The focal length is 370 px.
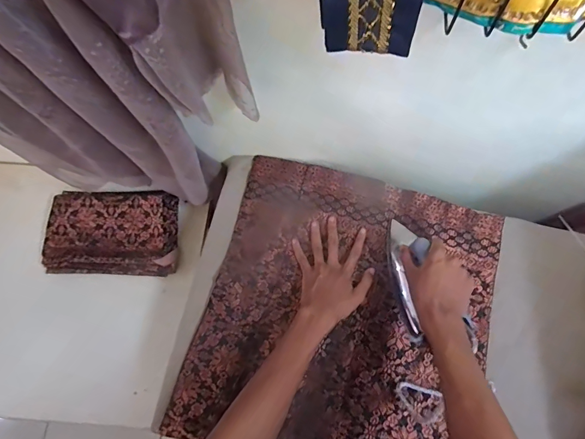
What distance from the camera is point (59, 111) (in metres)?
0.536

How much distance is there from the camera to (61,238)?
32.53 inches

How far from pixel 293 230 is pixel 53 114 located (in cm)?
39.6

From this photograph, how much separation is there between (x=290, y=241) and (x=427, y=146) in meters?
0.301

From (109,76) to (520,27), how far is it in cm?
38.5

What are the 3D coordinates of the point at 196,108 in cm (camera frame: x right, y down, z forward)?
(-11.7, -13.7, 46.9)

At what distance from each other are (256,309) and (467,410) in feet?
1.183

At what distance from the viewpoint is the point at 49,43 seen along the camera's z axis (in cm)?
40.8

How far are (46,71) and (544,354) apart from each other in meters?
0.802

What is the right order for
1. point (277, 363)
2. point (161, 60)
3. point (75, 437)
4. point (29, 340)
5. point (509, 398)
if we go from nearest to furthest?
point (161, 60), point (277, 363), point (509, 398), point (29, 340), point (75, 437)

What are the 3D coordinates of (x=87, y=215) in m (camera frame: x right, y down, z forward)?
(-0.435, -0.008, 0.829)

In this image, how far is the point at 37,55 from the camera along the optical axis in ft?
1.367

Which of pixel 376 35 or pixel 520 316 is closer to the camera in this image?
pixel 376 35

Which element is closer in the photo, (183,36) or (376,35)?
(376,35)

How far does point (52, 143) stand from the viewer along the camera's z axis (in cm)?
65.6

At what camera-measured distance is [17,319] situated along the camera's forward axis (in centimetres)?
105.6

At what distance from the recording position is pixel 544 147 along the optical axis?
0.528 m

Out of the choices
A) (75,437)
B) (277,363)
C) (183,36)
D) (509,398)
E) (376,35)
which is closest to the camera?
(376,35)

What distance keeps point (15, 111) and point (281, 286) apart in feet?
1.576

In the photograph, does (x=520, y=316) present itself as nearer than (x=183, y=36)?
No

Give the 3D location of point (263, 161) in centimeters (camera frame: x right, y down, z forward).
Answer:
(-5.3, -11.1, 71.1)

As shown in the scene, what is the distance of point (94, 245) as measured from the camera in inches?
32.08

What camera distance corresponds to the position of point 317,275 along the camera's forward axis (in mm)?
605
